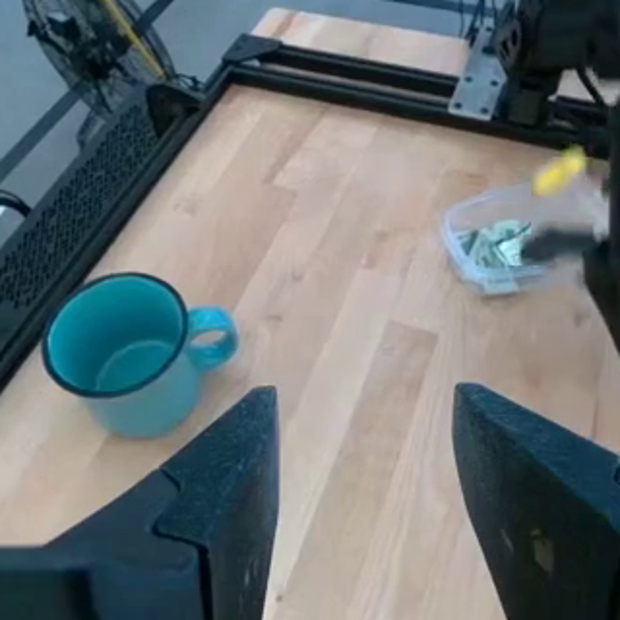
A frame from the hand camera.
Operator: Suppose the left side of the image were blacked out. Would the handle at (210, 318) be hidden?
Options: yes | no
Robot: yes
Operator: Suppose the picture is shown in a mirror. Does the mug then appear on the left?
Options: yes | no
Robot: no
